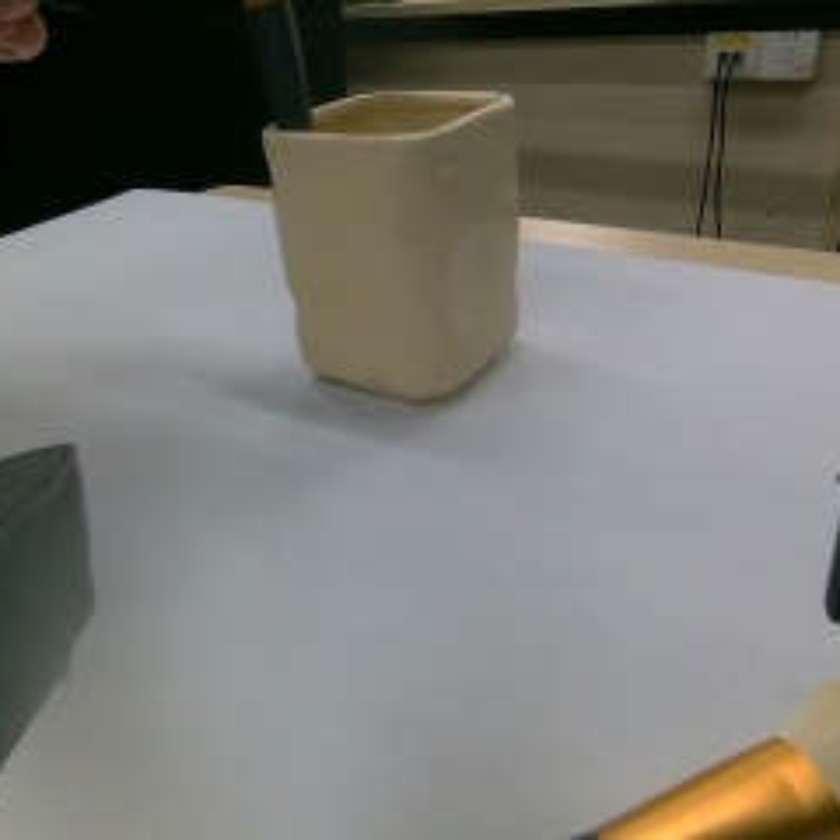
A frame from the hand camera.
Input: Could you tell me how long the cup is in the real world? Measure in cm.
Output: 13.4
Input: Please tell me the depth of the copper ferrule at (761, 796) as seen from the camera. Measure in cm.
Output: 14.8
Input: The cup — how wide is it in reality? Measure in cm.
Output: 9.5
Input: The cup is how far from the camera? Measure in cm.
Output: 26.3
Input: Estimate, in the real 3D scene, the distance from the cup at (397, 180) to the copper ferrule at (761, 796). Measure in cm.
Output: 20.6
